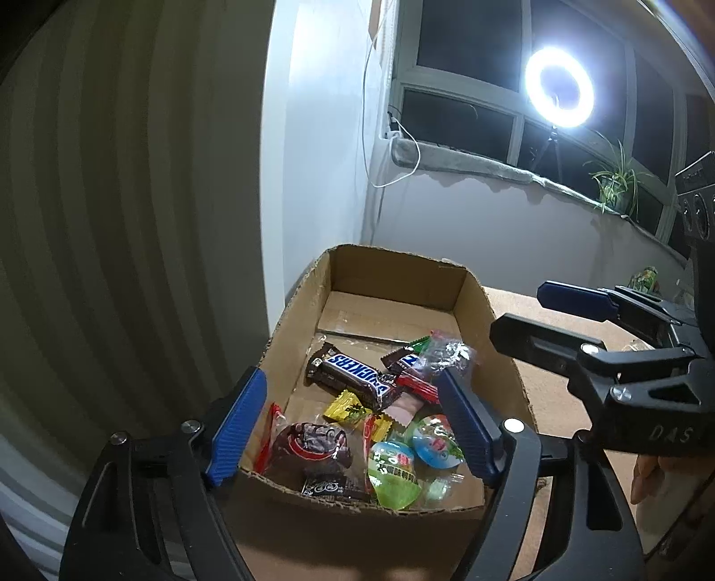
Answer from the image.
| the spot at pixel (423, 168) z-depth | 68.3 cm. |
| the spot at pixel (545, 348) depth value | 8.8 cm. |
| the spot at pixel (320, 151) distance from lens | 23.3 cm. |
